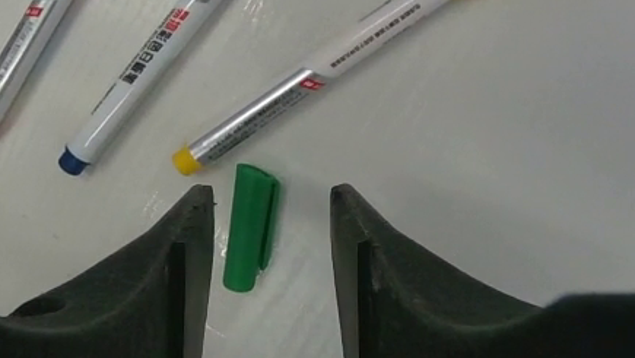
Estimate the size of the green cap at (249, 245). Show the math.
Real span ≈ 4.2 cm
Edges: (244, 292), (259, 169)
Span in pixels = √((259 − 244)² + (292 − 169)²) = 124 px
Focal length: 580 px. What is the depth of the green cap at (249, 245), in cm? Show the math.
Depth = focal length × real span ÷ span in pixels = 580 × 4.2 ÷ 124 = 19.6 cm
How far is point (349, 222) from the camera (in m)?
0.113
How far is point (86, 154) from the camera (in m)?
0.188
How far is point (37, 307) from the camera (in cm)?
7.5
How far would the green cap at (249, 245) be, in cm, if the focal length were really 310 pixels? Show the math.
Depth = focal length × real span ÷ span in pixels = 310 × 4.2 ÷ 124 = 10.5 cm
